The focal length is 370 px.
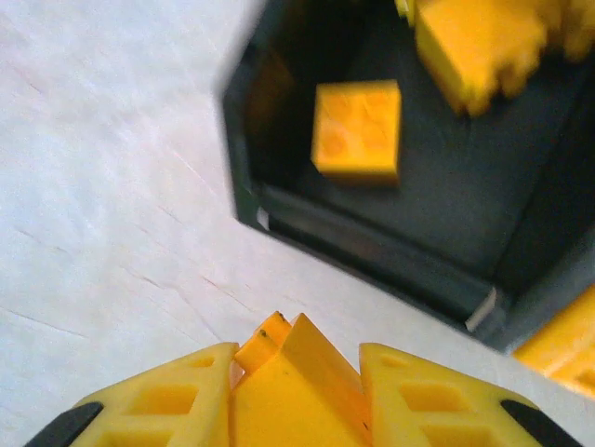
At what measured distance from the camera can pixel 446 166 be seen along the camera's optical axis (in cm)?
16.7

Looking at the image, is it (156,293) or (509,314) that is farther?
(156,293)

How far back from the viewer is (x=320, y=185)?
0.184 meters

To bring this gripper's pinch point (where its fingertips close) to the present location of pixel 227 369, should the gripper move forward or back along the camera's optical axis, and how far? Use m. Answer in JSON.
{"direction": "back", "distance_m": 0.018}

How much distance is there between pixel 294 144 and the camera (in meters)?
0.160

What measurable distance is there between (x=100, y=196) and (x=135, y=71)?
0.084m

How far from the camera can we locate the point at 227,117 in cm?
11.9

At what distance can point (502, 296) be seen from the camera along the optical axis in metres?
0.116

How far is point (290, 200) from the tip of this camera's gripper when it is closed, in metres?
0.068

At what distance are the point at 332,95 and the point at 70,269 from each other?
19.9cm

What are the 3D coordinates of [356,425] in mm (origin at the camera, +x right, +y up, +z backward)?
(13, -42, -76)

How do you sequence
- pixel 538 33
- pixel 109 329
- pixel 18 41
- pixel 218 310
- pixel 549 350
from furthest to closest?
1. pixel 18 41
2. pixel 109 329
3. pixel 218 310
4. pixel 538 33
5. pixel 549 350

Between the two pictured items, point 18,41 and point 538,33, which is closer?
point 538,33

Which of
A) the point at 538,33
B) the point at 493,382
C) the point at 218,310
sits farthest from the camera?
the point at 218,310

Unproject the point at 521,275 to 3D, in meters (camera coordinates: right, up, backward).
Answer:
(0.080, -0.018, -0.126)

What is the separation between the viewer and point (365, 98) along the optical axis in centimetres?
14.1

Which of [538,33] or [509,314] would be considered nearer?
[509,314]

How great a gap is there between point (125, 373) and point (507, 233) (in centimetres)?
21.5

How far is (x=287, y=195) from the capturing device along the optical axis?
14.8 centimetres

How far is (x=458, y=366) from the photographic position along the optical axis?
6.26 inches

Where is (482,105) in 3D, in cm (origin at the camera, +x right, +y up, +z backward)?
(7.8, 4.9, -14.9)

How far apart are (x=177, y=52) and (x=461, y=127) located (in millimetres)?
172

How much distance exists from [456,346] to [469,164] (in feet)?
0.268

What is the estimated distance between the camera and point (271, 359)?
0.253ft

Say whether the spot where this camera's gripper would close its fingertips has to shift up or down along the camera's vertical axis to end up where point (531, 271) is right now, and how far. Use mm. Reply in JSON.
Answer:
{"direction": "up", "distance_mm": 20}

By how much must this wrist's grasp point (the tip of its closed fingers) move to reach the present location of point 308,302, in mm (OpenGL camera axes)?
(6, -4, -90)

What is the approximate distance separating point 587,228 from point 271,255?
0.133 meters
